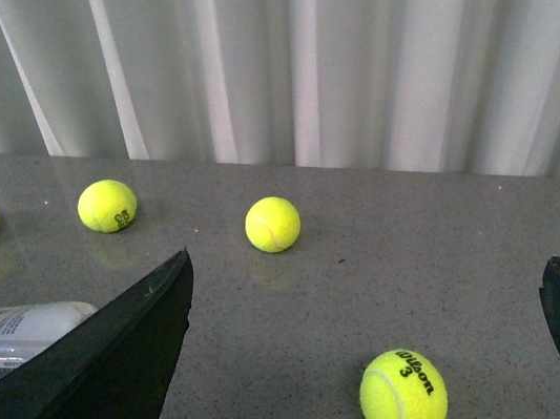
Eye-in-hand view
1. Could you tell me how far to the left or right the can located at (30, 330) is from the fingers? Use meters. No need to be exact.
left 0.25
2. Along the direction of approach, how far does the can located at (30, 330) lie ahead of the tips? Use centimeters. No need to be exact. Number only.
15
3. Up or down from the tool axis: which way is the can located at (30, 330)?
down
